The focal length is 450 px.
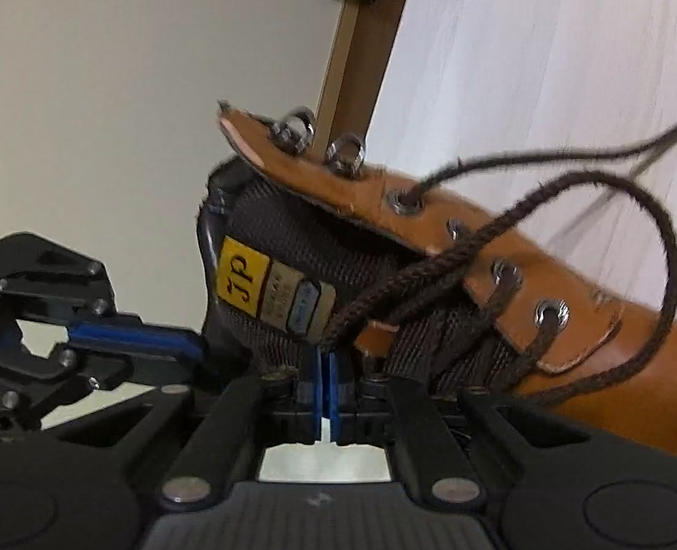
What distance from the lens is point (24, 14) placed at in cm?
110.9

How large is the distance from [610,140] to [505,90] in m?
0.089

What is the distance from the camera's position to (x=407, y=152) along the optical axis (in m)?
0.359

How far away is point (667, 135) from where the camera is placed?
17.8 centimetres

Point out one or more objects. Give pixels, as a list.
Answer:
- lace (443, 265)
- boot (627, 326)

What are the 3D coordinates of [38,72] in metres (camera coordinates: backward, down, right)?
(-1.206, -0.665, -1.004)

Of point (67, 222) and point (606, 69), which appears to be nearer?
point (606, 69)

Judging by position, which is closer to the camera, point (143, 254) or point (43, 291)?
point (43, 291)

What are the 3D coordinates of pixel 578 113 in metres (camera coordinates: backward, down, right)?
(-0.223, -0.087, 0.135)

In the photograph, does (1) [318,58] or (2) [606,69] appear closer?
(2) [606,69]

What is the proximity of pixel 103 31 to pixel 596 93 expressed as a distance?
159.2cm

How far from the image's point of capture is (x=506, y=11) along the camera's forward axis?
0.873ft

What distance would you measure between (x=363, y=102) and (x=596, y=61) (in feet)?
4.822

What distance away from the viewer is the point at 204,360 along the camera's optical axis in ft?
0.599

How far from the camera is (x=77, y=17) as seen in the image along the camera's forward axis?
121.1 cm

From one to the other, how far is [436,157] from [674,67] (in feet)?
0.615

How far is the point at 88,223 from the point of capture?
1465 millimetres

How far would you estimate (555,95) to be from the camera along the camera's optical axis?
23.7 cm
